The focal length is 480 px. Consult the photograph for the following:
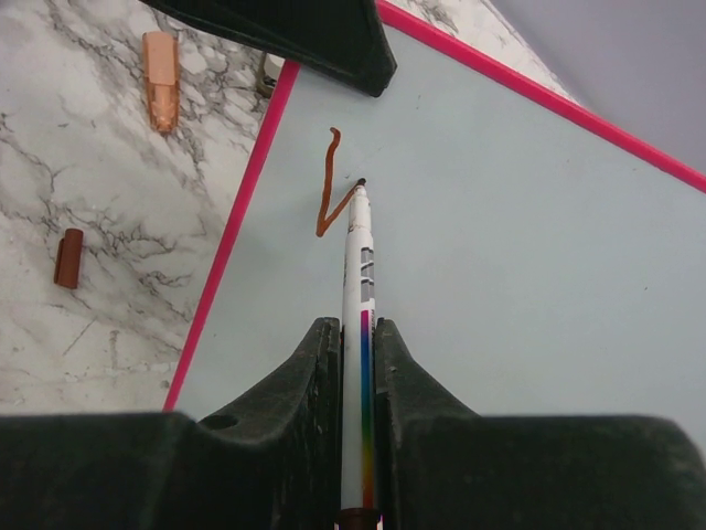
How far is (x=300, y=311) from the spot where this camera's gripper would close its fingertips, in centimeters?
9.6

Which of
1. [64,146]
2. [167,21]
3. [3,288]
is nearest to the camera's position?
[3,288]

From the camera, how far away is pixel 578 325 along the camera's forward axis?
25.5 centimetres

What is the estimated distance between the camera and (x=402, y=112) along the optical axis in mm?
181

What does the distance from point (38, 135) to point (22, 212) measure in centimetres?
6.0

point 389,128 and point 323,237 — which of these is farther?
point 323,237

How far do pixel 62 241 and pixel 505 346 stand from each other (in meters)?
0.30

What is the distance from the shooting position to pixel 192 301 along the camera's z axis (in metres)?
0.36

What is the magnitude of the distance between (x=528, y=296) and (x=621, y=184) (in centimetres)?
6.9

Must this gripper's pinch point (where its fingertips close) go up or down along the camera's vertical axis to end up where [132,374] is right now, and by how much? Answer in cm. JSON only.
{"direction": "down", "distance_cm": 5.6}

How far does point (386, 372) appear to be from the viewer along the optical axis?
0.10 m

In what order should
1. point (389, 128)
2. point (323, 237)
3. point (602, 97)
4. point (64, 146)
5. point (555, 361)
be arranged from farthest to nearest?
point (602, 97) → point (64, 146) → point (555, 361) → point (323, 237) → point (389, 128)

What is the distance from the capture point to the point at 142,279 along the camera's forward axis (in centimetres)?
35.6

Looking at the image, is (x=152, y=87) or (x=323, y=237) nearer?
(x=323, y=237)

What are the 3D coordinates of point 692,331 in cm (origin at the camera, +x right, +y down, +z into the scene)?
(19.4, 3.8, 26.1)

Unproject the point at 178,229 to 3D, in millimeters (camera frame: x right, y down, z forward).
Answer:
(-134, -28, 375)

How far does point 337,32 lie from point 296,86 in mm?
26

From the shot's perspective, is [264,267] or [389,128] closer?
[389,128]

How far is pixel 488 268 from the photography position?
22.9 cm

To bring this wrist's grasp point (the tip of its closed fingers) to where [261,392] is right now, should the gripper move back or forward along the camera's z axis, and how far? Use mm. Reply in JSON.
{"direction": "back", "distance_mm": 62}

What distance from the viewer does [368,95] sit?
176 mm

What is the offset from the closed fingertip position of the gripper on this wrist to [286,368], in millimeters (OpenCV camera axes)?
(-16, 2, -48)

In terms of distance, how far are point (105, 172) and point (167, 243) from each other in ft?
0.23

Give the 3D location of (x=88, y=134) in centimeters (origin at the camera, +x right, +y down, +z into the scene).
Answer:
(-19.8, -9.8, 36.7)

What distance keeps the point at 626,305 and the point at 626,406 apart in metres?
0.10

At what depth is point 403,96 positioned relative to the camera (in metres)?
0.18

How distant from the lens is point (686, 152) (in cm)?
58.3
